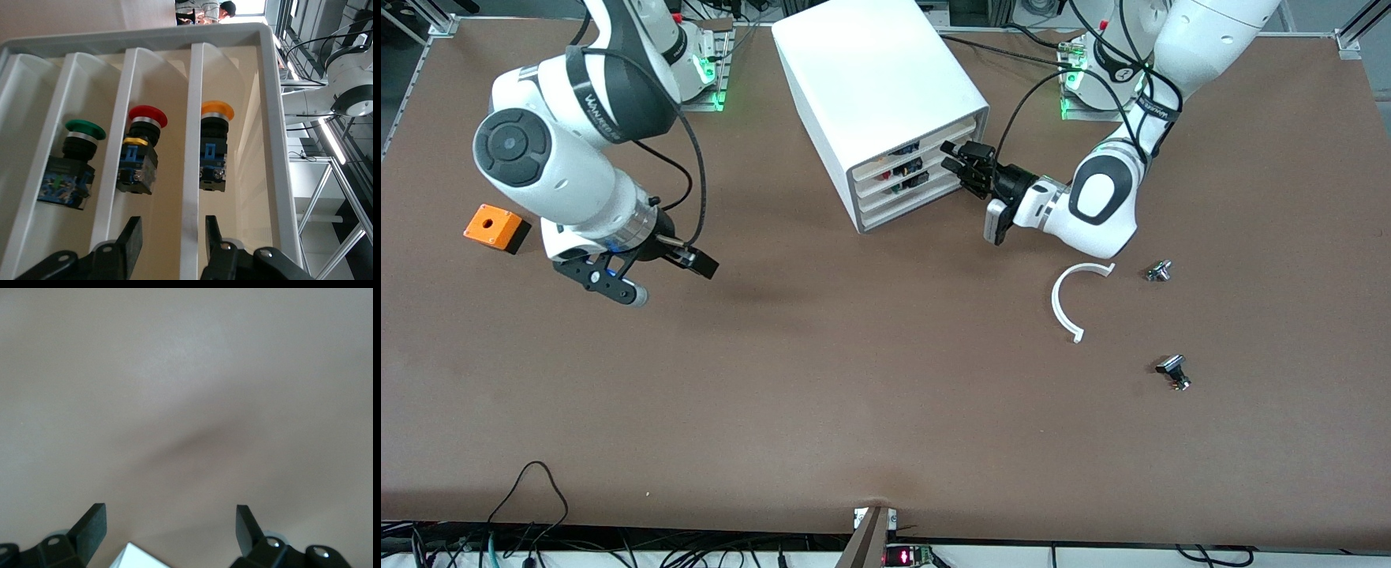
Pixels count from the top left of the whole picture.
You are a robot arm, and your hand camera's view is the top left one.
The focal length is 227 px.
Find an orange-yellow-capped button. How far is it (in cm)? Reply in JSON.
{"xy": [217, 110], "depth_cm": 21.3}
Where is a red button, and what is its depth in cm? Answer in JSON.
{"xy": [147, 115], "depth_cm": 21.5}
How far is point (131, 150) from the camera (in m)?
0.20
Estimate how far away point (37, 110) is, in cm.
24.8
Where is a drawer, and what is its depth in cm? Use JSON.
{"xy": [256, 116], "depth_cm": 20.4}
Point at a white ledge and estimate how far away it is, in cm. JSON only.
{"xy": [193, 175], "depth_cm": 17.0}
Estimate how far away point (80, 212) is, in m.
0.21
